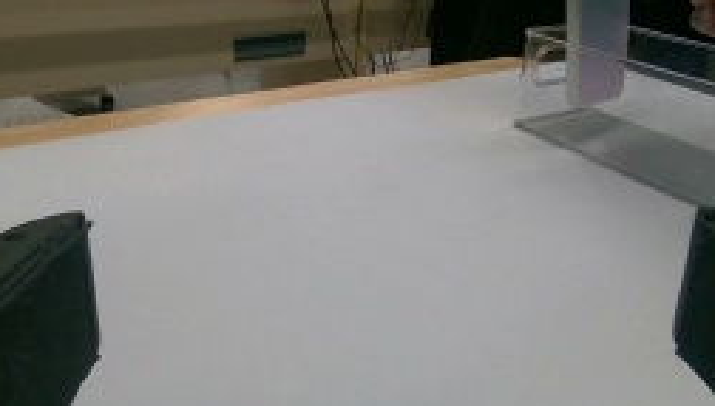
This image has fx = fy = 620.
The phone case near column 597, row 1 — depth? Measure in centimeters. About 44.9 centimeters.
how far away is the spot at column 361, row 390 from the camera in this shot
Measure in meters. About 0.225 meters.
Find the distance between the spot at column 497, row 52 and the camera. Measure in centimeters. About 149.3 centimeters.
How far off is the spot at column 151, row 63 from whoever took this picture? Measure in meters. About 1.449 meters.
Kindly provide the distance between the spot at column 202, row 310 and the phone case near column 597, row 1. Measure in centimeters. About 35.9 centimeters.
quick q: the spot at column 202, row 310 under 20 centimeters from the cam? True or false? False.
